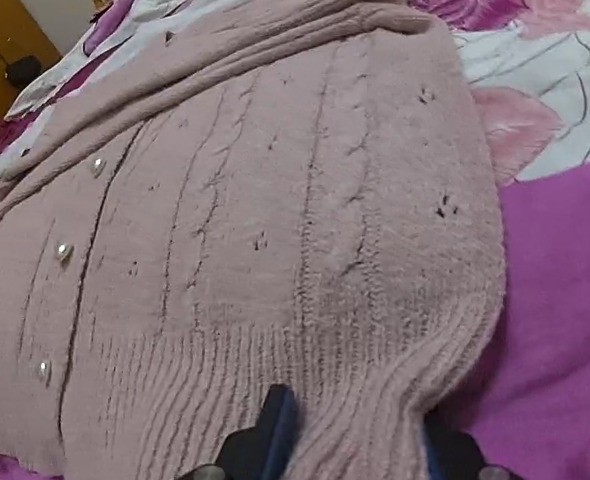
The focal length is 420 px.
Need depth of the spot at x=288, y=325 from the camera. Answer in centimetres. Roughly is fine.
13 centimetres

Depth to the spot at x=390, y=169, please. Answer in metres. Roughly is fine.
0.14 metres

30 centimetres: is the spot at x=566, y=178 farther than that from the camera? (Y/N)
N

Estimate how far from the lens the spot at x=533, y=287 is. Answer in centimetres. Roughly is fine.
10 centimetres

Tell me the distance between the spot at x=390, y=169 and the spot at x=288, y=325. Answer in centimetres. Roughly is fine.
6 centimetres

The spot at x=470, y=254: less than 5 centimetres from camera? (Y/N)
N

